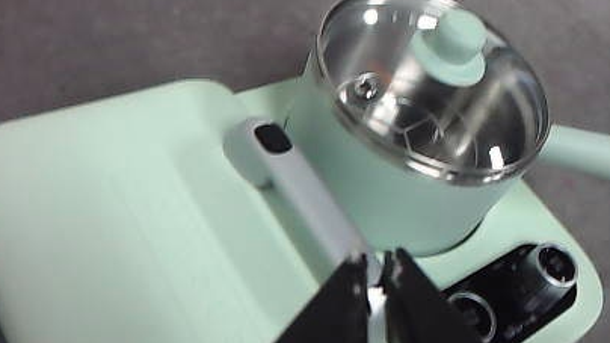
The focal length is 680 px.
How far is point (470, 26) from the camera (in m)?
0.402
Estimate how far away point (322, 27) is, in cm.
42.2
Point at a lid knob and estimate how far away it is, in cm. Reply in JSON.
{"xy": [449, 47], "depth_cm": 39.8}
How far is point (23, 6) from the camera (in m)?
0.543
